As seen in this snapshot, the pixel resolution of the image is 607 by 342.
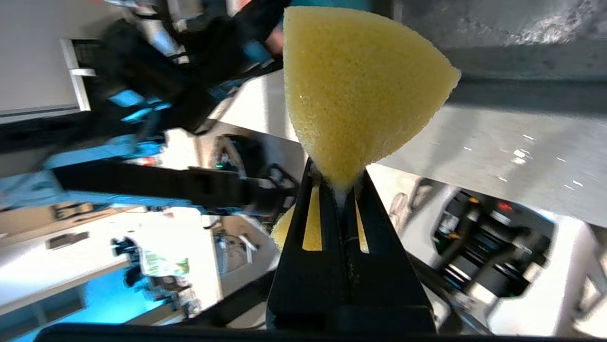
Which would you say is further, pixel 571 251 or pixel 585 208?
pixel 571 251

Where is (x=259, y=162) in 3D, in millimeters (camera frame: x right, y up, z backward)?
(-334, 68, -2294)

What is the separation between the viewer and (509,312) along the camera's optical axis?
38.28 inches

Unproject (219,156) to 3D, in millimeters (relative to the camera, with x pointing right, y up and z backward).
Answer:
(-667, 125, -2441)

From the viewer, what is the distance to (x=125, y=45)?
278 millimetres

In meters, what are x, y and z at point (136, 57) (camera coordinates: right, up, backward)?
(-0.155, 0.106, -0.285)

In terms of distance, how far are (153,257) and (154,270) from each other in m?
0.078

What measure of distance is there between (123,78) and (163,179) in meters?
0.253

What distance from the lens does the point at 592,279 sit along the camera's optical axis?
80.4cm

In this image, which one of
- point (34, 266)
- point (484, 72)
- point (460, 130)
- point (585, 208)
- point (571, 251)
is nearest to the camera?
point (585, 208)

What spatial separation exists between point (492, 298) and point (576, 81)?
918mm

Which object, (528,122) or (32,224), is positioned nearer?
(528,122)

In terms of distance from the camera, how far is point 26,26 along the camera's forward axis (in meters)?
1.215

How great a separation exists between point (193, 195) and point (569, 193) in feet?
1.706

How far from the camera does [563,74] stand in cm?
42.1

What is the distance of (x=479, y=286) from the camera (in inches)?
44.25

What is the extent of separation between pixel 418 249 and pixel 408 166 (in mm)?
872

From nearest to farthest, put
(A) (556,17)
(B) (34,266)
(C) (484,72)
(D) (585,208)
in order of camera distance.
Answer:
1. (D) (585,208)
2. (A) (556,17)
3. (C) (484,72)
4. (B) (34,266)

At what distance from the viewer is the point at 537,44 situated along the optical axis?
0.446m

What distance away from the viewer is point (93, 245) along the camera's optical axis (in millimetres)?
2821

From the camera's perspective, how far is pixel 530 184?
1.045ft

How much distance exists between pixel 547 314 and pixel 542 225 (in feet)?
0.892

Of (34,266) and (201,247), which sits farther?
(34,266)
